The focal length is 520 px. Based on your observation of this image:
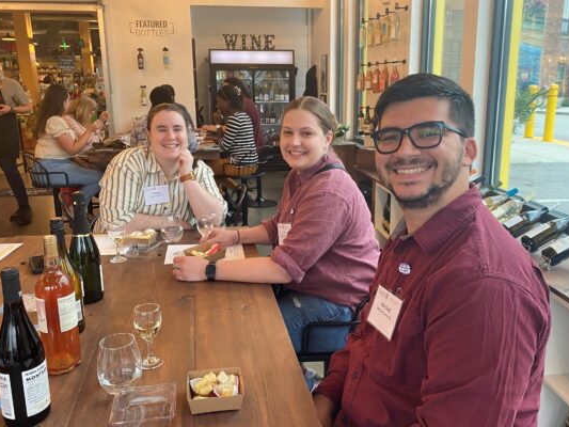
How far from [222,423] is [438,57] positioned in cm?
404

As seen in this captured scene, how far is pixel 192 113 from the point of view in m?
8.41

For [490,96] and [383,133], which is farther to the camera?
[490,96]

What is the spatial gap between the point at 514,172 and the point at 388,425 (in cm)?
265

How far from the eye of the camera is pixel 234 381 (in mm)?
1192

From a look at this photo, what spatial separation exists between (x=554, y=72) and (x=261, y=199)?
170 inches

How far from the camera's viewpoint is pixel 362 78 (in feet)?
19.7

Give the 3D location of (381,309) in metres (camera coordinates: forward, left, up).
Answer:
(1.26, -0.24, -0.23)

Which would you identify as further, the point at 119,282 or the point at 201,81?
the point at 201,81

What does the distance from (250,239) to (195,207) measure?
422mm

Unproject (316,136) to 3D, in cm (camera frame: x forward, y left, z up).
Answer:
(224, -14, 33)

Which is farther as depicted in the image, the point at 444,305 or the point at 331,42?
the point at 331,42

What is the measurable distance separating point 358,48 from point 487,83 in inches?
133

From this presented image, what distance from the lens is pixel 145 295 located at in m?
1.79

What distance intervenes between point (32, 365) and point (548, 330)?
1.04 m

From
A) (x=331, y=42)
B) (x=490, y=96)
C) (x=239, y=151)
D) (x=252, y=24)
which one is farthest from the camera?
(x=252, y=24)

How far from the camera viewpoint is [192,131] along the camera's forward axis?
9.80ft

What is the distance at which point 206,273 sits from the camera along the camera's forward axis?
1889mm

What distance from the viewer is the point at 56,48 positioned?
39.5 feet

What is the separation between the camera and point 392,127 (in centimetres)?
120

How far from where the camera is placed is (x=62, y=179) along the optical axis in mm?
5217

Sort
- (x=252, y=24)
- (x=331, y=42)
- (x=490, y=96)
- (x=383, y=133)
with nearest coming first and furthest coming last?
1. (x=383, y=133)
2. (x=490, y=96)
3. (x=331, y=42)
4. (x=252, y=24)

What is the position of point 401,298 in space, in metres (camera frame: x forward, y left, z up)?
(1.18, -0.27, -0.19)
